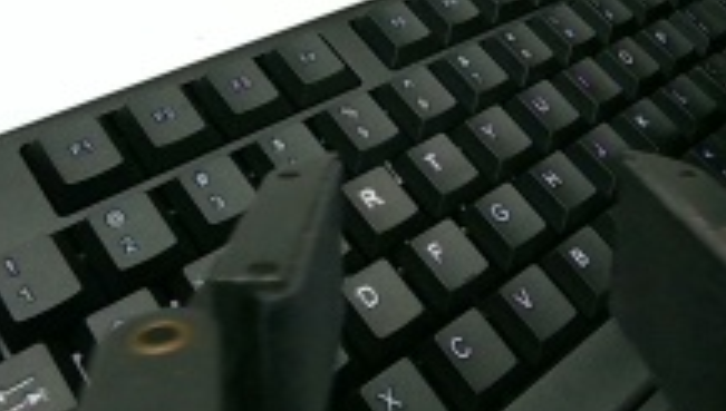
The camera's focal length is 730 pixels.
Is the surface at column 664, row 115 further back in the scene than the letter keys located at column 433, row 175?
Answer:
yes
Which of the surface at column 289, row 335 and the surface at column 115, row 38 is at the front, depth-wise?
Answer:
surface at column 289, row 335
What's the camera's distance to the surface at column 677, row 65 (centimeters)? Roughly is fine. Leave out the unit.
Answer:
21
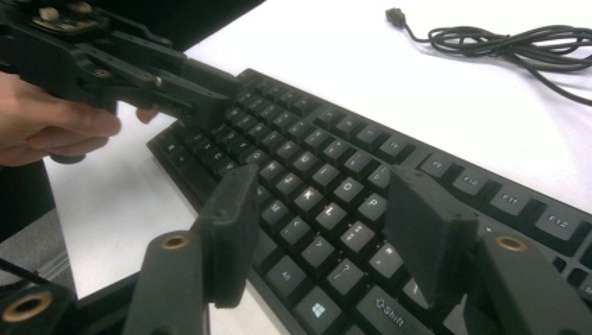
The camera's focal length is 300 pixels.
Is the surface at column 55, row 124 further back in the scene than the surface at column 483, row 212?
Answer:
yes
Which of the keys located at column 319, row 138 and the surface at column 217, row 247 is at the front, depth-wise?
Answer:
surface at column 217, row 247
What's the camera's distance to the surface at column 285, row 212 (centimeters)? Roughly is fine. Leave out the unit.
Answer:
18
